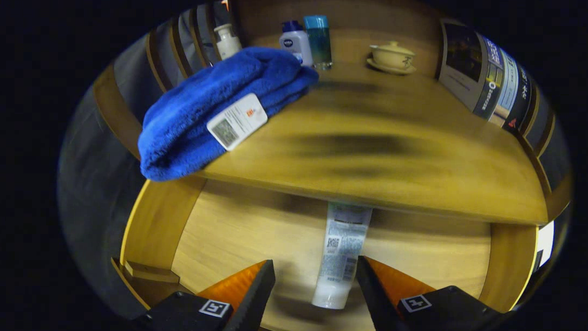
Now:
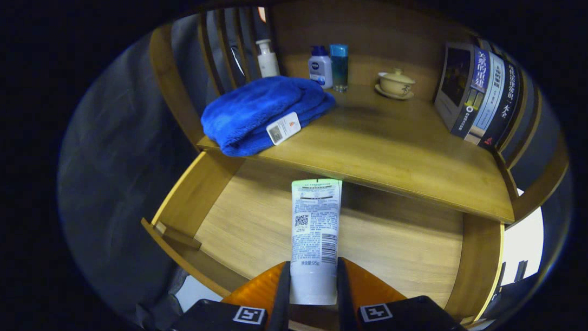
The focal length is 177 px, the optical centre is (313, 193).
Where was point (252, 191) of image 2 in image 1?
[223, 210]
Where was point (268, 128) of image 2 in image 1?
[210, 125]
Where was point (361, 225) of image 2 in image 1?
[373, 245]
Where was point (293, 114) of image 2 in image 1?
[250, 97]
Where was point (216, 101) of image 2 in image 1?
[156, 105]
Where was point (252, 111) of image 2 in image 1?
[182, 104]
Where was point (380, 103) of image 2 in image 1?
[376, 78]
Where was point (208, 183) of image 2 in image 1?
[170, 206]
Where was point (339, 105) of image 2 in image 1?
[324, 81]
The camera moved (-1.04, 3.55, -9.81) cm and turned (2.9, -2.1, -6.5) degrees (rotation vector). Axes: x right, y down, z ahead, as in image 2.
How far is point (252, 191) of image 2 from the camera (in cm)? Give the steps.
In image 1: (223, 210)
Lens distortion: too large to triangulate
Depth ≈ 37.2 cm
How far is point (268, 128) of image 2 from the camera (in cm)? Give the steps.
In image 1: (210, 125)
Lens distortion: too large to triangulate
Depth ≈ 21.6 cm
